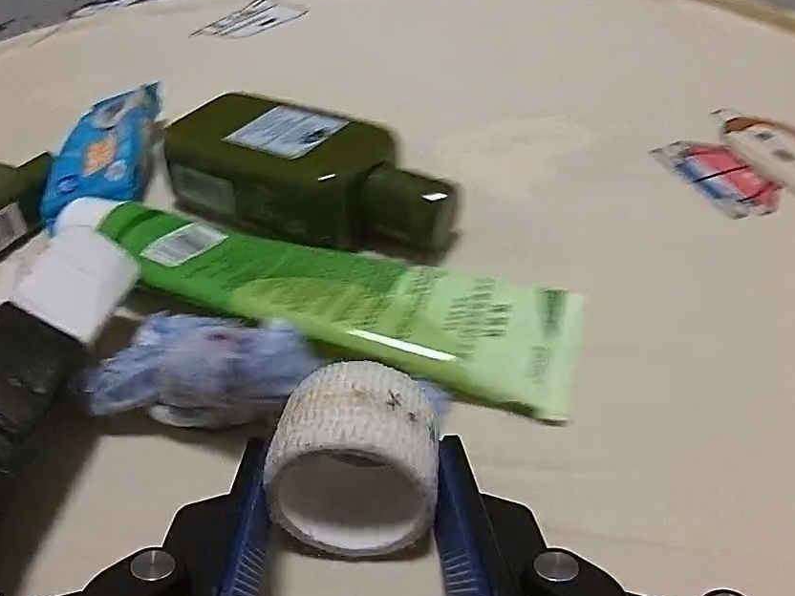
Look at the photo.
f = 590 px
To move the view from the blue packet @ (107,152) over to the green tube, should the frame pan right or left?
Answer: right
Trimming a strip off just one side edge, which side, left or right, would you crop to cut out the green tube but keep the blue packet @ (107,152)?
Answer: right
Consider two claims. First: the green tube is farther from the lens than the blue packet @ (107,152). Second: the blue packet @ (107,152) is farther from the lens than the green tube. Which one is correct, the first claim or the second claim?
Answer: the second claim
